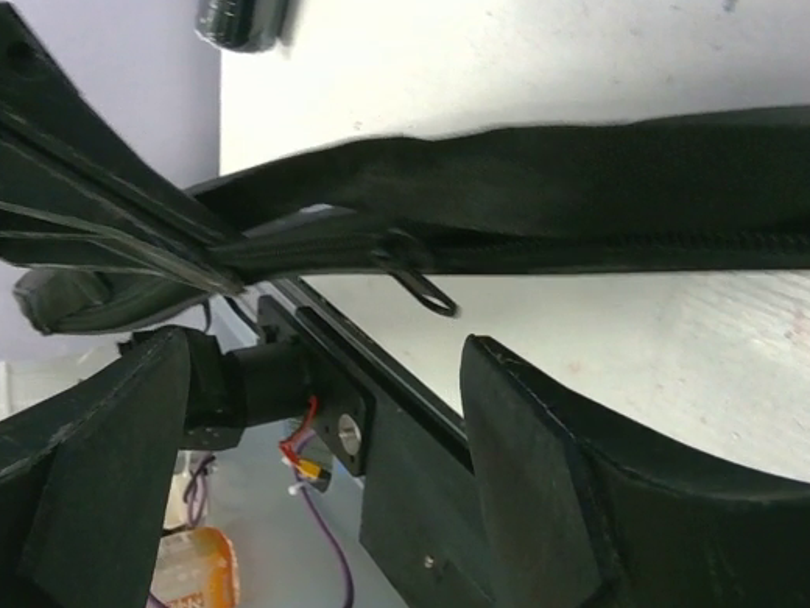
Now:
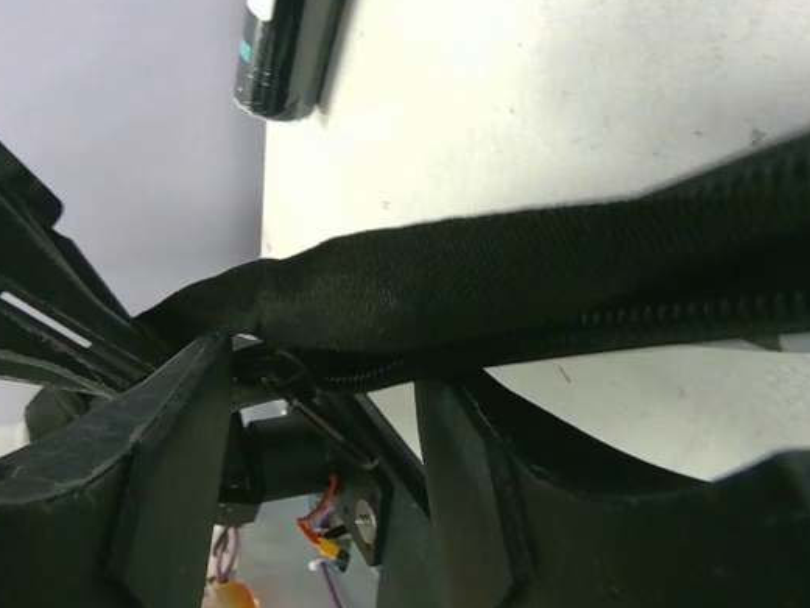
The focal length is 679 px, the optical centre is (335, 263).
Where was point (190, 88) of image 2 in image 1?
[142, 29]
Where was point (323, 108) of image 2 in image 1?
[284, 40]
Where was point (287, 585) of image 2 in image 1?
[261, 522]
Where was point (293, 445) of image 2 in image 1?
[272, 370]
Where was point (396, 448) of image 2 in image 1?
[374, 363]
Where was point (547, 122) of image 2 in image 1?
[526, 19]
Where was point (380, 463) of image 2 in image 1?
[360, 374]
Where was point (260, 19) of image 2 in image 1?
out of view
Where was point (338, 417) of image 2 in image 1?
[315, 340]
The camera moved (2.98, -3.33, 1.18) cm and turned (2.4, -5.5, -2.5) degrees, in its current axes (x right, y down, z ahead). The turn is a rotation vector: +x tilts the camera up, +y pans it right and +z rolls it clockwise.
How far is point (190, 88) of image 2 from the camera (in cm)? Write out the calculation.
In image 1: (142, 29)
Lens distortion: small
Corrected for the turn = (142, 29) rotated by (-2.4, 5.5, 2.5) degrees = (222, 59)
Parallax in x = 222 - 190 = 32 px
Pixels from centre = 222 - 335 = -113 px
Depth = (focal length · move right - pixels from centre · move ahead) / parallax = (679 · 2.98 - (-113) · 1.18) / 32 = (2023.42 - (-133.34)) / 32 = 2156.76 / 32 = 67.4 cm
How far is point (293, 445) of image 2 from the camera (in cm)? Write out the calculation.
In image 1: (272, 370)
Lens distortion: small
Corrected for the turn = (272, 370) rotated by (-2.4, 5.5, 2.5) degrees = (332, 397)
Parallax in y = 397 - 445 = -48 px
Pixels from centre = 397 - 263 = 134 px
Depth = (focal length · move down - pixels from centre · move ahead) / parallax = (679 · (-3.33) - 134 · 1.18) / (-48) = (-2261.07 - 158.12) / (-48) = -2419.19 / (-48) = 50.4 cm
